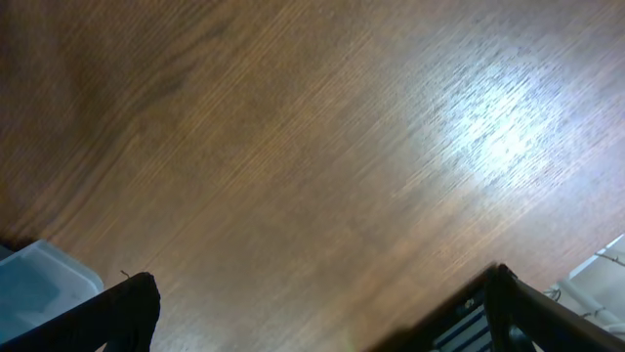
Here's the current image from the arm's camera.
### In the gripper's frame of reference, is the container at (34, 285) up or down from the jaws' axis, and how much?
Shift 12.9 centimeters down.

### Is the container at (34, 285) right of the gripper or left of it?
The container at (34, 285)? left.

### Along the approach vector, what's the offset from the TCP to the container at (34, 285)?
13.5 centimeters from the fingertips.

